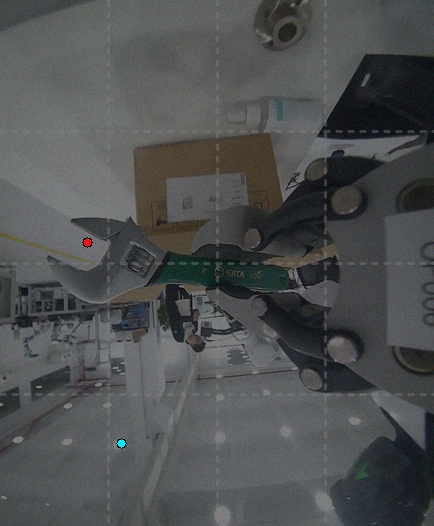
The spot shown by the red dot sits 2.32m from the camera.
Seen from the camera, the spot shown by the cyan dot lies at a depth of 4.52m.
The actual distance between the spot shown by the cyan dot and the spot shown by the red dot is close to 5.06m.
